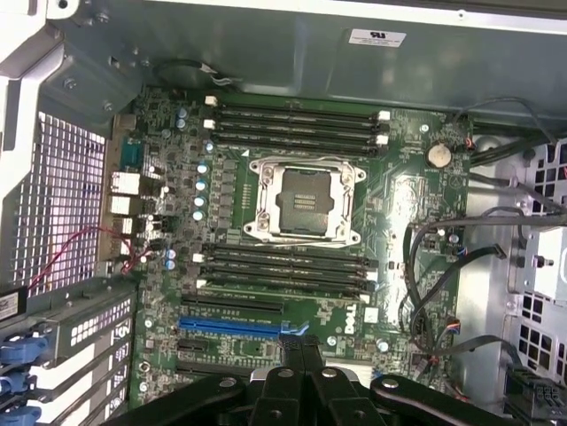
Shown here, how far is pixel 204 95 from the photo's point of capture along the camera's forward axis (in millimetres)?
315

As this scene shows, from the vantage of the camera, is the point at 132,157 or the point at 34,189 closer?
the point at 34,189

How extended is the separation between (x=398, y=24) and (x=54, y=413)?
29.5 cm

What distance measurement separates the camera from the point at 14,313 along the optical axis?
18.2 cm

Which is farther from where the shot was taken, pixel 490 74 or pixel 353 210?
pixel 353 210

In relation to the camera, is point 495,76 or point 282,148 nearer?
point 495,76

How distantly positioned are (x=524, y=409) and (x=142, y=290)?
0.318 metres

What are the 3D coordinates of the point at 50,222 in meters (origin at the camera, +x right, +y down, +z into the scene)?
(-0.149, 0.003, 0.221)

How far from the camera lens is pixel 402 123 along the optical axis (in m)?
0.311

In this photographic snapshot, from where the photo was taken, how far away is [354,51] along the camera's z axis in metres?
0.221

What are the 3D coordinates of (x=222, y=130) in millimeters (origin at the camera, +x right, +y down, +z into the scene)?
(-53, -78, 311)

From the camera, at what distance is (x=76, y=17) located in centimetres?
18.3

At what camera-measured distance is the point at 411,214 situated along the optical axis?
0.311 metres

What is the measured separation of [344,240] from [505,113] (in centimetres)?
17.9

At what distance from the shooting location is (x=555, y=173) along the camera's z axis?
0.295 metres

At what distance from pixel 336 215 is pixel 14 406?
256mm

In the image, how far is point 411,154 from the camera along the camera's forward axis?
0.312 m
